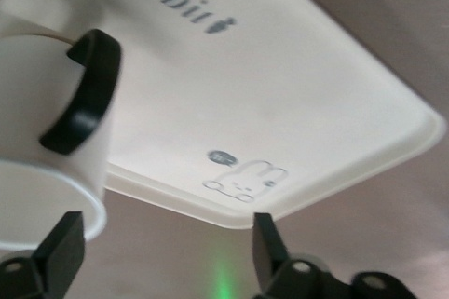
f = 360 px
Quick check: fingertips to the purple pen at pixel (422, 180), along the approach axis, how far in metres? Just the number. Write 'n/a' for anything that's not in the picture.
n/a

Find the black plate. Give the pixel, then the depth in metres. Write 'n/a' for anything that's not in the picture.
n/a

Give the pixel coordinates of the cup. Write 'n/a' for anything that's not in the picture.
(10, 144)

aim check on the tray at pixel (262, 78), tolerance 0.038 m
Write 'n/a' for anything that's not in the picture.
Nope.

